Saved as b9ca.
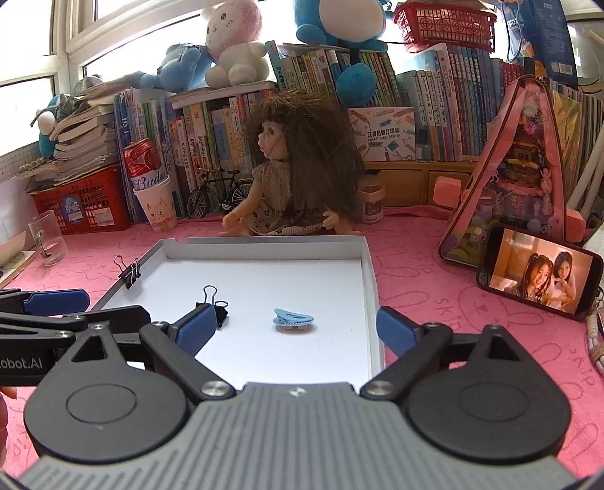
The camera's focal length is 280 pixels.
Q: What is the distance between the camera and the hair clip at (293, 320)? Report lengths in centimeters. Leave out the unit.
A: 26.5
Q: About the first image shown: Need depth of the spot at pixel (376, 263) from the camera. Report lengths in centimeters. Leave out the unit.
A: 36.0
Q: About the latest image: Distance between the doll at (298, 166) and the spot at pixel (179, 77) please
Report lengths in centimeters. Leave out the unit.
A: 36.0
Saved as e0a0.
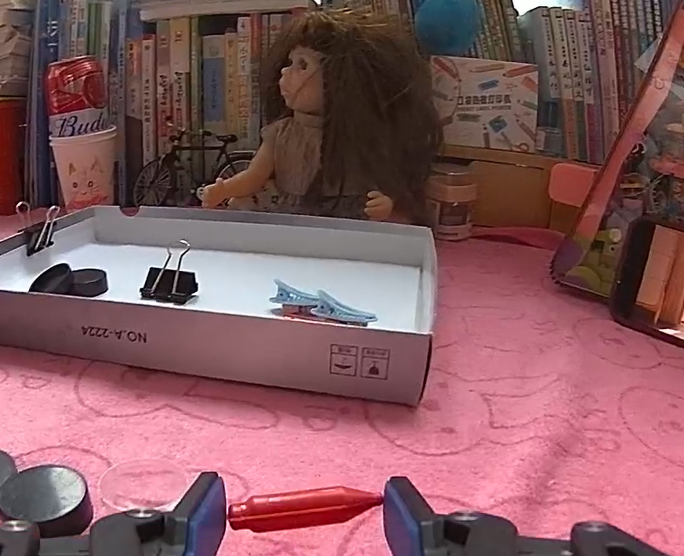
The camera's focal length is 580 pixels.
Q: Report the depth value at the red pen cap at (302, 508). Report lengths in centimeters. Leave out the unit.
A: 14.3
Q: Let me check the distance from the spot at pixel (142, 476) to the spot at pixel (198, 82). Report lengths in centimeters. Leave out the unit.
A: 56.8
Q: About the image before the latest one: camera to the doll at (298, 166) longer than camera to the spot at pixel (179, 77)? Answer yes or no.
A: No.
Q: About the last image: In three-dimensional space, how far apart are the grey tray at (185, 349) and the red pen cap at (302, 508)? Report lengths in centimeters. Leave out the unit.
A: 14.8
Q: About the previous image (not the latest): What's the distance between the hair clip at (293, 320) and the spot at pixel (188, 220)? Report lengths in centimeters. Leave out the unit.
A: 37.6
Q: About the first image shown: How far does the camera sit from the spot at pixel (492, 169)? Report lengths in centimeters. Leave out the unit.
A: 25.6
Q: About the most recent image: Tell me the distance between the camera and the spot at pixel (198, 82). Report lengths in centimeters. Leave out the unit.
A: 66.7
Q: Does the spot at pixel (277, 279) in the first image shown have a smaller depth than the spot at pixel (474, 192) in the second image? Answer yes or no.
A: Yes.
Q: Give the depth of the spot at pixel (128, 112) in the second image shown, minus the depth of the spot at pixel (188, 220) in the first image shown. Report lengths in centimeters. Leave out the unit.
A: 12.3
